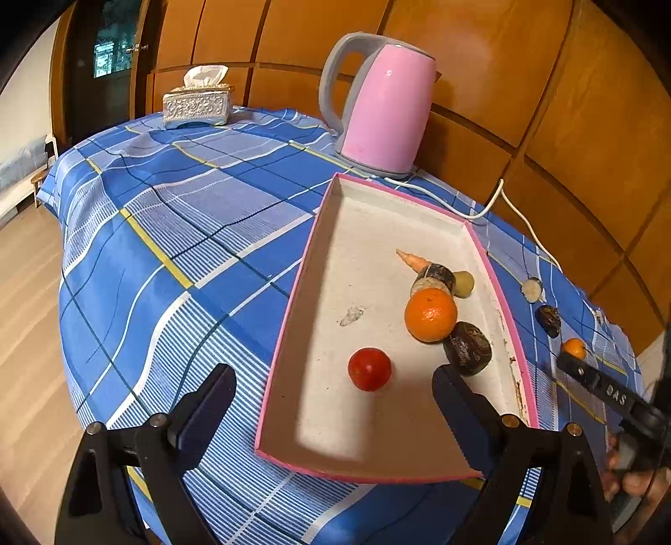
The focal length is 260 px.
farthest of the point at column 321, row 378 and the point at column 178, row 190 ... the point at column 178, row 190
Euclidean distance the point at column 321, row 378 to the point at column 512, row 362 ... 0.160 m
estimated 3D distance, the point at column 178, row 190 to the point at column 126, row 349 ... 0.193 m
the point at column 512, row 362 depth from viewpoint ... 0.172 m
